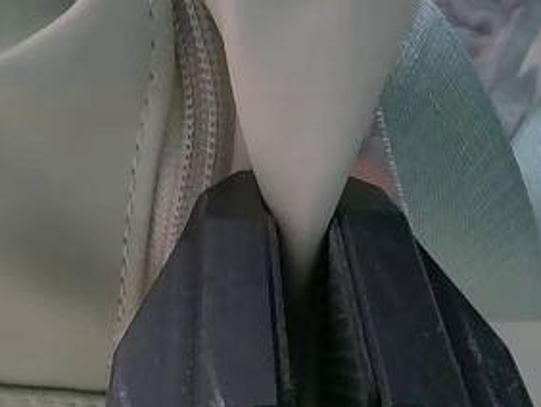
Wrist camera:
Please give distance of the zipper located at x=198, y=91 from point x=43, y=404. Reply in plain English.

It comes to 2.3 inches.

Please give distance of point x=233, y=110 from point x=394, y=359. Reply in plain English.

It comes to 1.7 inches.

Please give distance of point x=275, y=6 from point x=210, y=304. Reply in plain English.

It comes to 1.5 inches.

Please give distance of point x=267, y=93 from point x=225, y=77. Reply in plain English.

It comes to 0.4 inches.

